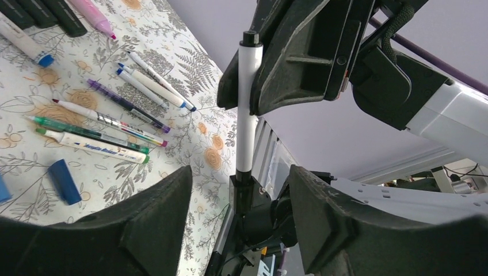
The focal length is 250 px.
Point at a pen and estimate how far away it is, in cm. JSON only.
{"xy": [246, 109], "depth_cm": 11.2}
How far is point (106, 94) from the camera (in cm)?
29.9
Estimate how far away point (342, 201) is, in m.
0.089
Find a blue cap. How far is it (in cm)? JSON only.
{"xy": [63, 181], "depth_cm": 21.9}
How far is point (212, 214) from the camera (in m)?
0.361
